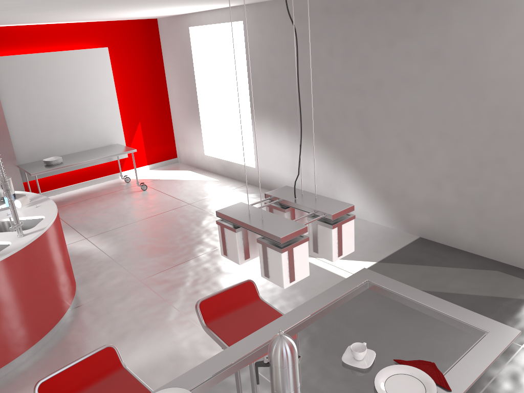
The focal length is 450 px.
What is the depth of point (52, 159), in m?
6.561
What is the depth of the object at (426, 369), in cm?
170.3
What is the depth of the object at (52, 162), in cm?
658.4
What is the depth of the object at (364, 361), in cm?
178.6
